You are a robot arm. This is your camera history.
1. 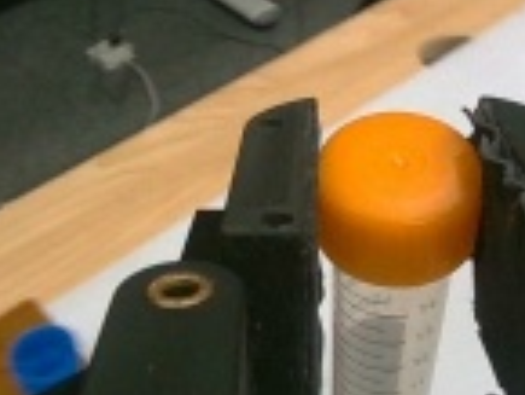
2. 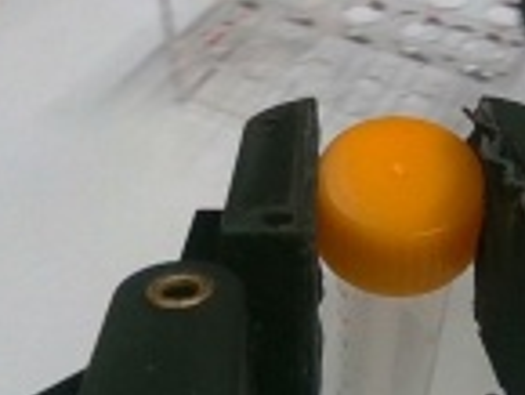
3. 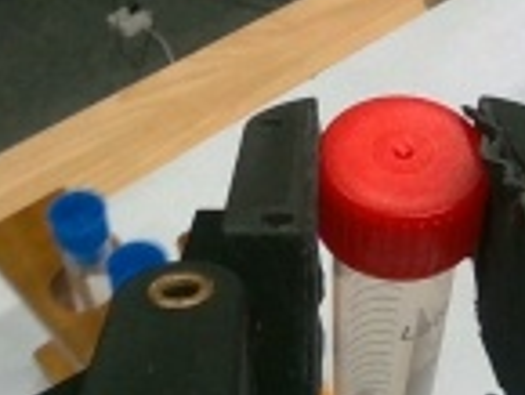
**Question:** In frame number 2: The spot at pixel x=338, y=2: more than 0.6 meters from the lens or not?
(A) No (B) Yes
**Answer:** A

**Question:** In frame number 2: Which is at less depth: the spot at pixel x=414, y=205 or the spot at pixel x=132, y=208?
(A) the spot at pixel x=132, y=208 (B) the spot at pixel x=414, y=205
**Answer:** B

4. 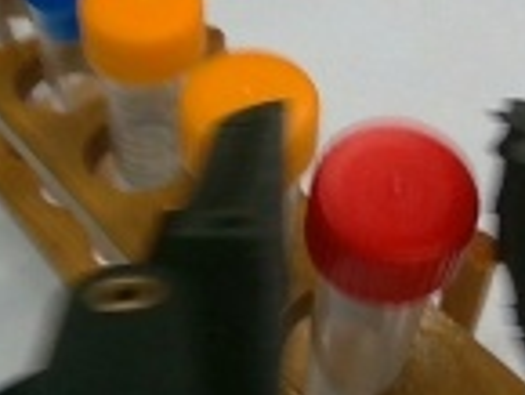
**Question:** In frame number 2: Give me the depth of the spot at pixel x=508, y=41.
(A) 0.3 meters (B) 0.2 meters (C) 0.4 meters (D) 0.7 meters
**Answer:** A

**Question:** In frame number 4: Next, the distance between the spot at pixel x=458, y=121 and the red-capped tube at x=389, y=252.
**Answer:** 0.2 meters.

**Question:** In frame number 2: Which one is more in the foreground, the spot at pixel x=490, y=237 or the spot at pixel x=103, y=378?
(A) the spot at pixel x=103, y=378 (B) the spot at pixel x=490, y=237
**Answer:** A

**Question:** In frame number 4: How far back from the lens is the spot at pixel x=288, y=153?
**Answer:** 0.1 meters.

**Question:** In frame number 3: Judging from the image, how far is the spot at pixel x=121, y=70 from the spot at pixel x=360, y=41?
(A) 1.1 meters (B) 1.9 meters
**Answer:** A

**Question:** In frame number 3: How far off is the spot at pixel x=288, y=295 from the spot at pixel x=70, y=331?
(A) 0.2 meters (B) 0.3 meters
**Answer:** A

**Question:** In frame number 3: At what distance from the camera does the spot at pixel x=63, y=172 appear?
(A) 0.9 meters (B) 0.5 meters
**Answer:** B

